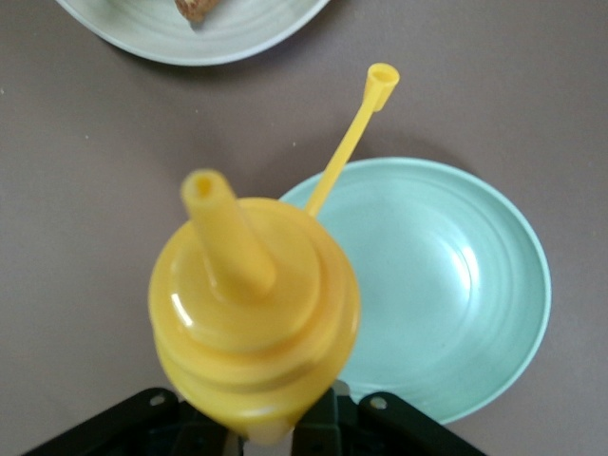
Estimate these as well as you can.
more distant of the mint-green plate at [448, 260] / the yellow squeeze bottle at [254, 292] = mint-green plate
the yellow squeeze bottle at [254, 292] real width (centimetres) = 5.1
